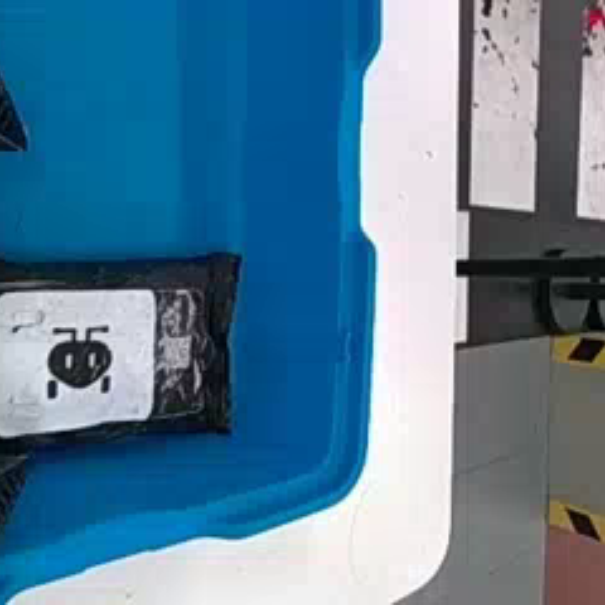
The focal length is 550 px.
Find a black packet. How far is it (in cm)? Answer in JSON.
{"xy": [81, 346], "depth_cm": 21.0}
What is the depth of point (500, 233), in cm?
178.2
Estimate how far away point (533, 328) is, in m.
1.911
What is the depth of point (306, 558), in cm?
32.7
